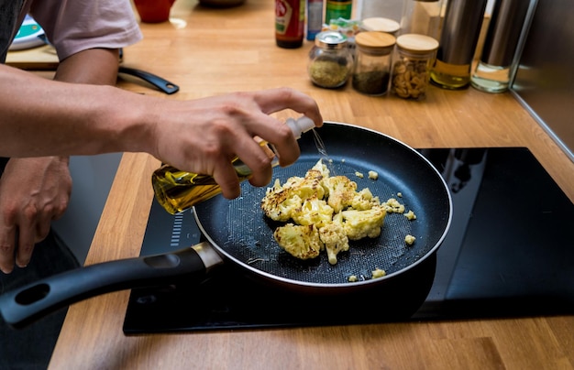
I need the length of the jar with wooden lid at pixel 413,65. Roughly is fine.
~90 mm.

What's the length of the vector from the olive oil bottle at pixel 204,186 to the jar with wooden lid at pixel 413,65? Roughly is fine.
~403 mm.

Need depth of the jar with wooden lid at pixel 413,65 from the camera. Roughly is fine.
~916 mm.

